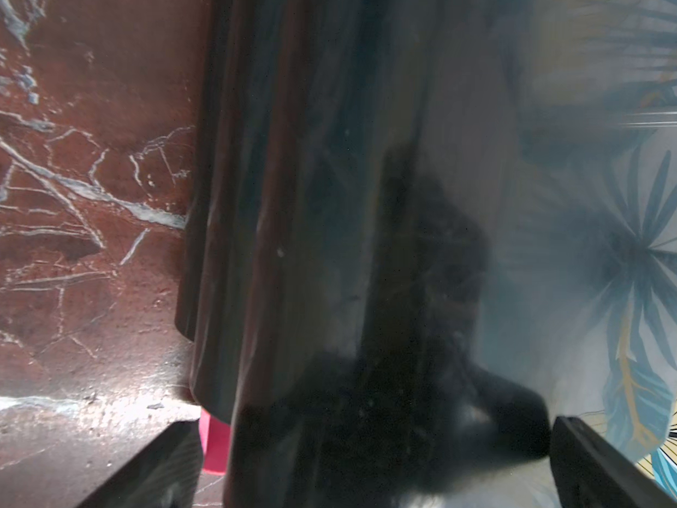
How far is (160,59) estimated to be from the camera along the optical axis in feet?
0.639

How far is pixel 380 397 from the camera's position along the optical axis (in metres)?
0.074

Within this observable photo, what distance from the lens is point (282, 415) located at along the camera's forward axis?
7.7 centimetres

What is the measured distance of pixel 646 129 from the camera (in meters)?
0.105

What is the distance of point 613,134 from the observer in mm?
98

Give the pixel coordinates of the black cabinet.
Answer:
[332,185]

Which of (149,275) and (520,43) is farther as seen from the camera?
(149,275)

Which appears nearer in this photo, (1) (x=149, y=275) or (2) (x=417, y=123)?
(2) (x=417, y=123)

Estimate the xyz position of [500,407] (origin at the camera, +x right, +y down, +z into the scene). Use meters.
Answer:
(0.039, 0.034, 0.087)

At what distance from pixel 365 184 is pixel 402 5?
1.25 inches

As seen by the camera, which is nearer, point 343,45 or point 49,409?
point 343,45

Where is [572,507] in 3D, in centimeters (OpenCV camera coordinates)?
(5.5, 5.5, 8.5)

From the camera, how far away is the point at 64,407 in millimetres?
213

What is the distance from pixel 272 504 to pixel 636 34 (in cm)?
14.8

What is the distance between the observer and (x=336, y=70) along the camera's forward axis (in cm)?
6.7

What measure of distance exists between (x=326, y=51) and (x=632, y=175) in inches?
4.07

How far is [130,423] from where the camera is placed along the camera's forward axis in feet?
0.755

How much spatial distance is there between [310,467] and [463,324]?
41 millimetres
